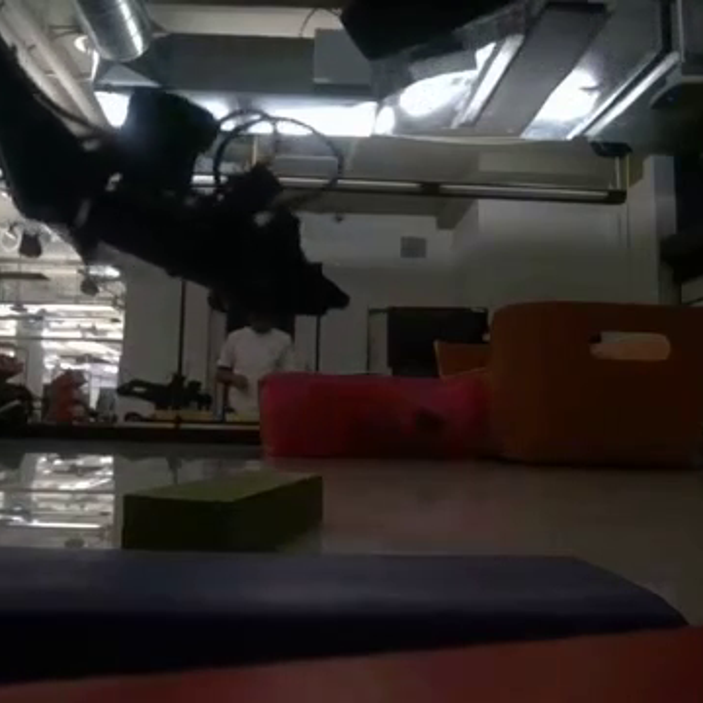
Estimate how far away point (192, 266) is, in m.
0.507
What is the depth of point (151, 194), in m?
0.495
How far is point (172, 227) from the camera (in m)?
0.505
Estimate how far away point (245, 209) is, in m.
0.513
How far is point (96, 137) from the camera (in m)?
0.468
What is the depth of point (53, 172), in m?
0.455
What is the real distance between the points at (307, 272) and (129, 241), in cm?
14.1
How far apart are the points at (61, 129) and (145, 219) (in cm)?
8.6
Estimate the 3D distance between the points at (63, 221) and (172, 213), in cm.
8.5
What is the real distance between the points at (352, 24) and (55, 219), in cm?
41.1
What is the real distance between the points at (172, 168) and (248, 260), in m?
0.109
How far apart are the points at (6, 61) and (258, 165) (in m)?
0.197
